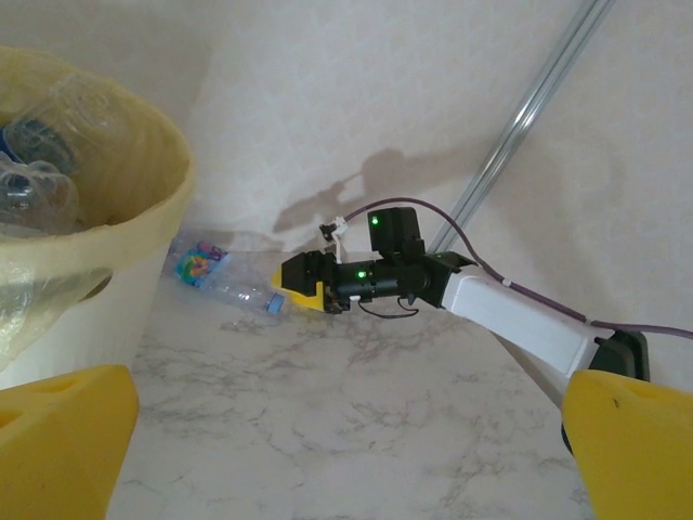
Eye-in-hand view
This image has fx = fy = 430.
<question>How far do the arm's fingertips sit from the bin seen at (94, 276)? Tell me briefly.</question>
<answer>Around 20.2 cm to the bin.</answer>
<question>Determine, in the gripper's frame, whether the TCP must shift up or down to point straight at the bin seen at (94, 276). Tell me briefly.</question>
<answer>You'd move down.</answer>
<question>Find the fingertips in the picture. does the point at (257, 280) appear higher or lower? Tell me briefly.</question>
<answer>The point at (257, 280) is higher in the picture.</answer>
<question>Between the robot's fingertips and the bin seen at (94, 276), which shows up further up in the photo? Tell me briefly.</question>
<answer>In the photo, the bin seen at (94, 276) appears further up.</answer>
